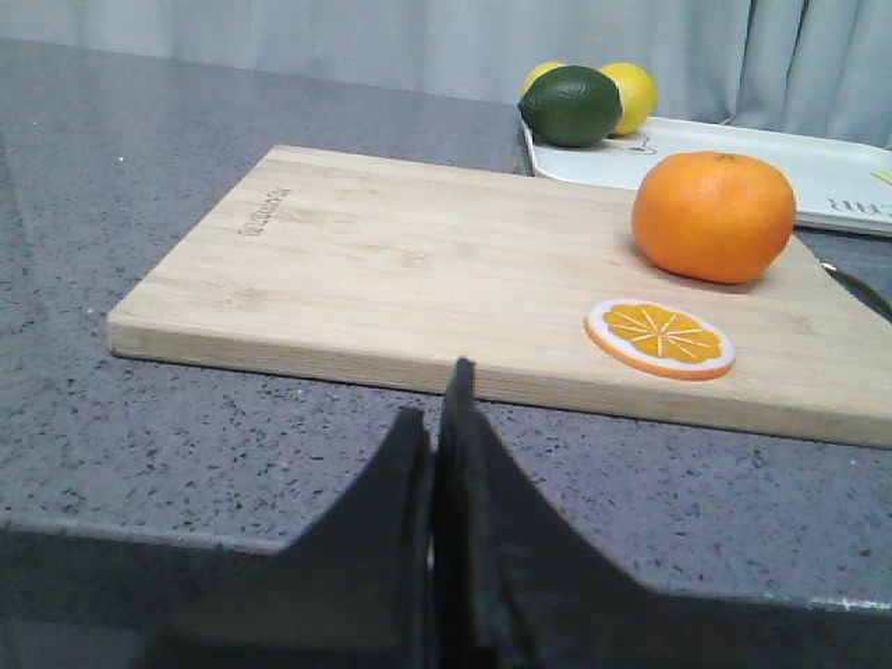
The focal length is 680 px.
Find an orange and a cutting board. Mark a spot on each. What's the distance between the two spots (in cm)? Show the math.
Orange: at (714, 215), depth ≈ 31.8 cm
Cutting board: at (370, 271), depth ≈ 30.7 cm
Gap across the image ≈ 16.1 cm
Depth gap = 31.8 - 30.7 = 1.1 cm
Straight-line distance = √(gap across the image² + depth gap²) = √(16.1² + 1.1²) = 16.1 cm
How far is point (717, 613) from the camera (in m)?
0.191
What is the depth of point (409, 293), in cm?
29.3
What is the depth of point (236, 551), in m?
0.184
